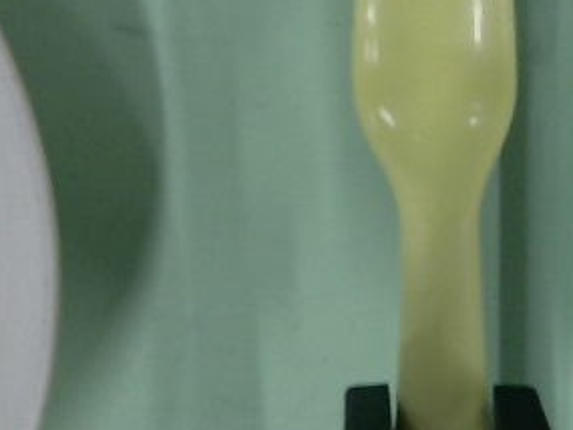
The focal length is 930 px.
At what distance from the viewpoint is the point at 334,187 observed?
18.0 centimetres

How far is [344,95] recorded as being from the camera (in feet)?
0.577

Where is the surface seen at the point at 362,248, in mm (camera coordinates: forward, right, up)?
(184, 15, -6)

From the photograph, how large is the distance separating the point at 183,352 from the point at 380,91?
6.8 centimetres

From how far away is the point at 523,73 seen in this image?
173 mm

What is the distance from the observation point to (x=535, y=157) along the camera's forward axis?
0.177m

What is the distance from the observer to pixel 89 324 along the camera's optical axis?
187 millimetres

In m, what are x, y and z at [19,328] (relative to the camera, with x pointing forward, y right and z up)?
(0.174, -0.047, -0.020)

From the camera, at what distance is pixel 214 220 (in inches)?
7.15

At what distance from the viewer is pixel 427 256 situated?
0.153m

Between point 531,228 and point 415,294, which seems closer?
point 415,294

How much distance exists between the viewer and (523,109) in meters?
0.175

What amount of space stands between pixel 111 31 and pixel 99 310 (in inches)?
2.12

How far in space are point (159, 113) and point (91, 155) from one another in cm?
1.5

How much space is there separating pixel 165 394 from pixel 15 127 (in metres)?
0.065

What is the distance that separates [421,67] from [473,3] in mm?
14

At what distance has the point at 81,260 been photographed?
0.606 feet

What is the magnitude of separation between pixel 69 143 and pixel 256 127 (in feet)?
0.114

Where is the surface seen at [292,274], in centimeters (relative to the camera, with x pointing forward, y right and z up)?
(18.5, 0.1, -1.1)

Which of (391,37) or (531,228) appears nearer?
(391,37)

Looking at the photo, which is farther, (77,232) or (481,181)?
(77,232)
